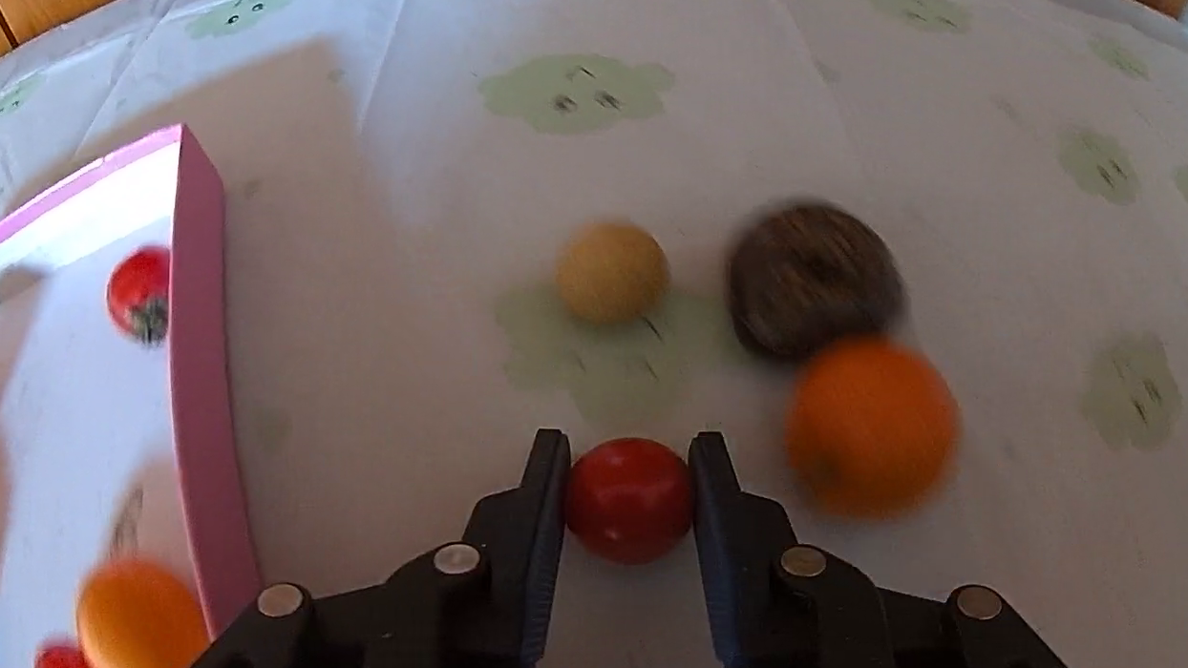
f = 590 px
- If the arm adds an item to the right end of the row formed by the tan ball at x=612, y=270 and the orange at x=870, y=427, which one does it go next to, the orange at x=870, y=427 or the tan ball at x=612, y=270?
- The orange
- Asked to hand over the left-hand one of the two as seen in the picture, which would you give, the dark wrinkled fruit at x=814, y=282 or the tan ball at x=612, y=270?
- The tan ball
- If the robot grabbed the tomato at x=627, y=497 when it meant to grab the orange at x=870, y=427, did it err to the right or left?
- Left
- Scanning the photo from top to bottom, which of the tomato at x=627, y=497 or the dark wrinkled fruit at x=814, y=282 would you reach last?
- The tomato
- Tracing a straight line with your finger from the dark wrinkled fruit at x=814, y=282 toward the tomato at x=627, y=497, do you move right or left?
- Left
